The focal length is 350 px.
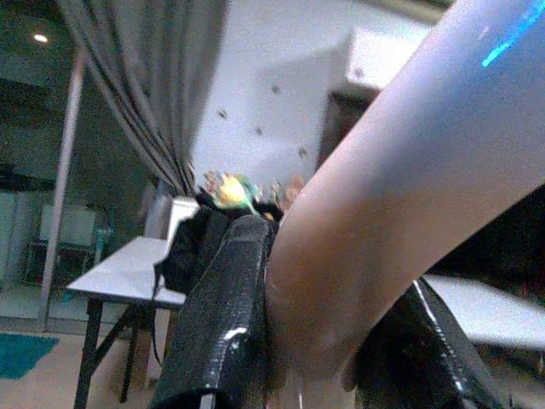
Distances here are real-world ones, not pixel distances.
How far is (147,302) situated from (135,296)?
0.109 ft

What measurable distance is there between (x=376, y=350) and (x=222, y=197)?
749 millimetres

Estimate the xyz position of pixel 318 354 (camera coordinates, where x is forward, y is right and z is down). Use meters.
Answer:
(0.063, 0.008, 0.028)

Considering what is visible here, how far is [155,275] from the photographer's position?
837 millimetres

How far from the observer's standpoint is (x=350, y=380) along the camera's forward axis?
0.226 feet

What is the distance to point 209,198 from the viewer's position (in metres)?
0.832

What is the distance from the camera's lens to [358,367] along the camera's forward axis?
0.216ft

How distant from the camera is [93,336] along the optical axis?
0.830 m

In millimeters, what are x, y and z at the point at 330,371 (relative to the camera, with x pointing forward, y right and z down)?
(65, 11, 32)

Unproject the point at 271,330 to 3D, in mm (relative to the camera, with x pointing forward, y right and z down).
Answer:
(63, 0, 24)

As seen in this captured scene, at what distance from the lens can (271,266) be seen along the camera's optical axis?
6.2 centimetres

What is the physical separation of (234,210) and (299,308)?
735mm

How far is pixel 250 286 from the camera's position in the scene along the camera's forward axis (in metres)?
0.062

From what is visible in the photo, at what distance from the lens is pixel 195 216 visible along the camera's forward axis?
2.700 feet

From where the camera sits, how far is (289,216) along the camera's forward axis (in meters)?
0.061
